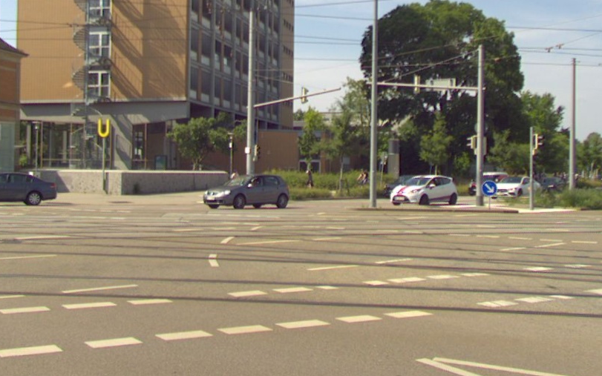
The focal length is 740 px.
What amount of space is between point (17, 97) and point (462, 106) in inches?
1669

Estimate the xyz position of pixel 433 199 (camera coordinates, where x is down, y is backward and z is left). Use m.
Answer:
(0.48, -35.63, -6.10)

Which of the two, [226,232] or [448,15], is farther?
[448,15]

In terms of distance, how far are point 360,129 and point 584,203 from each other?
54.4 ft

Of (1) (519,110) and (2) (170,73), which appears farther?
(1) (519,110)

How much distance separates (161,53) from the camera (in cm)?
6615

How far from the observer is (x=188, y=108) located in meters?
66.6

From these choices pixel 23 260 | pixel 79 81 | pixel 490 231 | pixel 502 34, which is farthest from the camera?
pixel 502 34

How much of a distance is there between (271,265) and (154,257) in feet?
6.84

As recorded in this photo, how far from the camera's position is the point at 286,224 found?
21869 millimetres

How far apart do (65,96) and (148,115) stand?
28.3 ft

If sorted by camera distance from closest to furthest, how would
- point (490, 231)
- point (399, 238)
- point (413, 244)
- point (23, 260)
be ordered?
1. point (23, 260)
2. point (413, 244)
3. point (399, 238)
4. point (490, 231)

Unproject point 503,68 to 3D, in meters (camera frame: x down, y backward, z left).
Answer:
(-11.67, -75.92, -20.10)

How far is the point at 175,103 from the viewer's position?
218 feet

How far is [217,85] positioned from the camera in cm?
7501

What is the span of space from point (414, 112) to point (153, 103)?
26465mm

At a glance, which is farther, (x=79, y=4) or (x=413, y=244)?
(x=79, y=4)

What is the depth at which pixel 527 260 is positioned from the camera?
13.8 metres

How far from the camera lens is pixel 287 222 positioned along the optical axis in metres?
22.7

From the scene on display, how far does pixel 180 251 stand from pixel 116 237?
3165mm

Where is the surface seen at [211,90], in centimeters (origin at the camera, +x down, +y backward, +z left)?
(-948, -7291, 894)

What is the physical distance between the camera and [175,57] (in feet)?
216

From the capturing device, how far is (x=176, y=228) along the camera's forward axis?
19.5 metres
